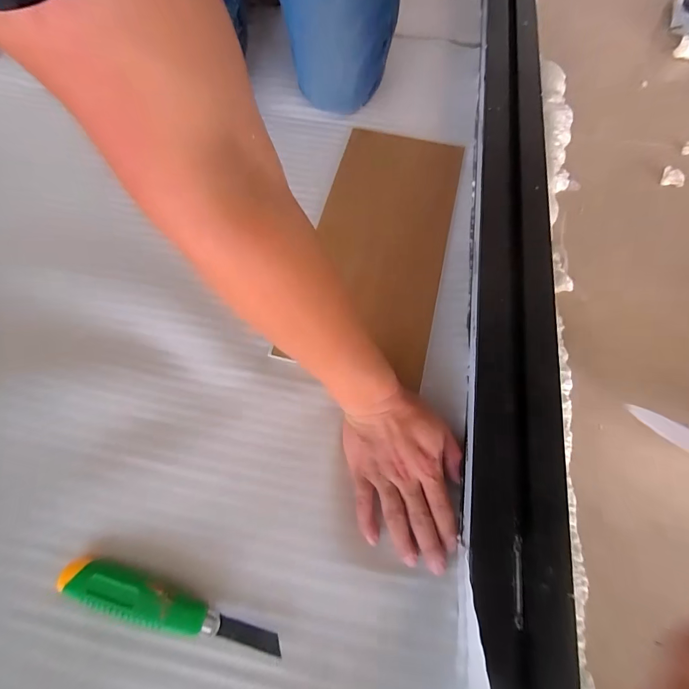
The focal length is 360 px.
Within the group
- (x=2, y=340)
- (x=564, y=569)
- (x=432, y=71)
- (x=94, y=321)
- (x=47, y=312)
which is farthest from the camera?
(x=94, y=321)

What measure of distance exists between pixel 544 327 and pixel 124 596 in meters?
0.487

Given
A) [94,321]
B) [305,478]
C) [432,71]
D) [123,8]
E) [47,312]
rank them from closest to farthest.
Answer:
[123,8]
[305,478]
[432,71]
[47,312]
[94,321]

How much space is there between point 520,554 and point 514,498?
0.046 metres

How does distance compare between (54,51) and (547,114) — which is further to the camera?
(547,114)

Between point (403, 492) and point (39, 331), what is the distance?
1.052 metres

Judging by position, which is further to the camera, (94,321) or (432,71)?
(94,321)

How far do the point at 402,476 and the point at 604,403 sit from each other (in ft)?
0.845

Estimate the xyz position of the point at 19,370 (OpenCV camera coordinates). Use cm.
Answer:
(-77.8, 6.2, 86.9)

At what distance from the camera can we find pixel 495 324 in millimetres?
406

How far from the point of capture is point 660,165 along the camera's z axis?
0.549 m

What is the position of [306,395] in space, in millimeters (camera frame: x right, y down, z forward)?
(-44, 60, 424)

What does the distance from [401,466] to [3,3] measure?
373mm

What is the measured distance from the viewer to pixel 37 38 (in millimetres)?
141

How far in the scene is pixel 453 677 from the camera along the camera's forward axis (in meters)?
0.297

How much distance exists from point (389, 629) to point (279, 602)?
0.334ft

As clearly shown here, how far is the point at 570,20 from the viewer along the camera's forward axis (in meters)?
0.957

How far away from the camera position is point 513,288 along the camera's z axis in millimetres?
418

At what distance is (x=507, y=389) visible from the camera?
0.378 metres

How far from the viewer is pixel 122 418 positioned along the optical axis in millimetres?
470

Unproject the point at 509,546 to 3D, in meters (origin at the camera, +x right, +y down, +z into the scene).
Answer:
(0.151, 0.184, 0.331)

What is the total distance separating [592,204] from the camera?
1.697 ft

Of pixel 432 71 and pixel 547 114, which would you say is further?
pixel 432 71
